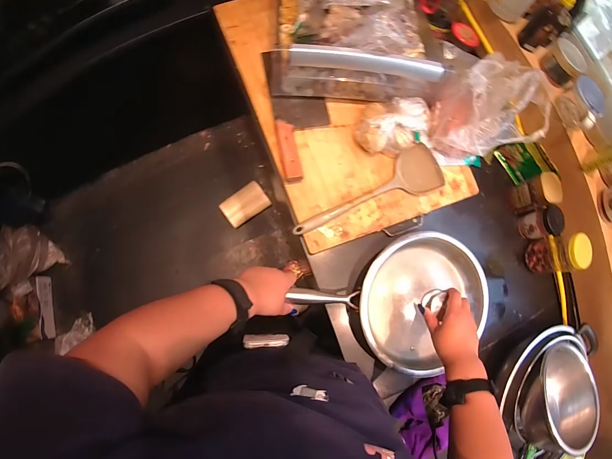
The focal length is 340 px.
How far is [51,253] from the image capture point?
3.933 feet

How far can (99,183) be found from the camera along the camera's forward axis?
131.7 centimetres

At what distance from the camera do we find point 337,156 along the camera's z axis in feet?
2.131

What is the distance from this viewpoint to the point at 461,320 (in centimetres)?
46.9

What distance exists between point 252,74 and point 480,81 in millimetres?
458

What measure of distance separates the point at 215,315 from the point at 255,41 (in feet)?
2.011

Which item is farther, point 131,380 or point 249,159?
point 249,159

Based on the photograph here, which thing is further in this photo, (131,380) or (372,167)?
(372,167)

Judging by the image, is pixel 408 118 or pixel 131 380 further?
pixel 408 118

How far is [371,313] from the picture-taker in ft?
2.183

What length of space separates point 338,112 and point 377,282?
35.1cm

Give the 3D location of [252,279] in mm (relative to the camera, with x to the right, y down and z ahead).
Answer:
(-75, 69, 465)

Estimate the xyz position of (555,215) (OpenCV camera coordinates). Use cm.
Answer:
(53.7, -4.2, 58.0)

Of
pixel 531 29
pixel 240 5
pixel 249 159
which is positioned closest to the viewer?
pixel 531 29

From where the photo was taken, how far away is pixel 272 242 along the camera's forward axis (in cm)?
135.1

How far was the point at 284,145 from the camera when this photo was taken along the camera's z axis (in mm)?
614

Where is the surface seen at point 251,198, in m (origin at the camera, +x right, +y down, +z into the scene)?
(-0.214, -0.123, 1.326)

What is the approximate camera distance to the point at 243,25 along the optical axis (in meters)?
0.674

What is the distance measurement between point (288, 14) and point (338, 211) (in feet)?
1.398

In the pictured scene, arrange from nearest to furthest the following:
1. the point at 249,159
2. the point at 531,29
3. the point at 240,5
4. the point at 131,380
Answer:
the point at 131,380 < the point at 531,29 < the point at 240,5 < the point at 249,159

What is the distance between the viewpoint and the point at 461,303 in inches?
19.32

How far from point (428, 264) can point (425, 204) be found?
0.397 ft

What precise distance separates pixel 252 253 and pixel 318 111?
0.788 metres
